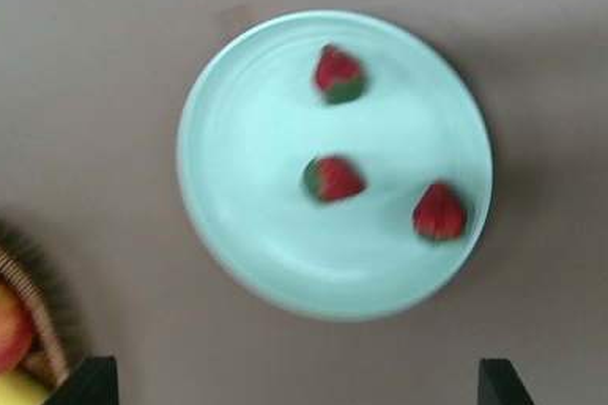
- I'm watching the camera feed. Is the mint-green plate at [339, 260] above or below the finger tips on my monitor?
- above
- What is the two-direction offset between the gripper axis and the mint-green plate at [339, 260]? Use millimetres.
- 10 mm right, 38 mm down
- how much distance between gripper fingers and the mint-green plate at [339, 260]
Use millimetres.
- 241 mm
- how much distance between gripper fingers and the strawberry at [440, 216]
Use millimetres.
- 209 mm
